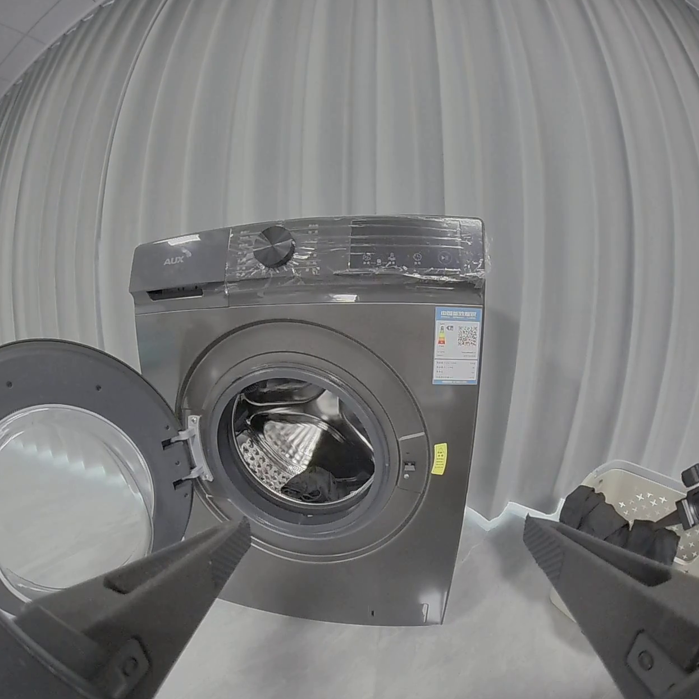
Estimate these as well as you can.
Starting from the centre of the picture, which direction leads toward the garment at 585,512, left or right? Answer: Right
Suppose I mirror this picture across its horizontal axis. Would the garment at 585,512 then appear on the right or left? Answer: Right
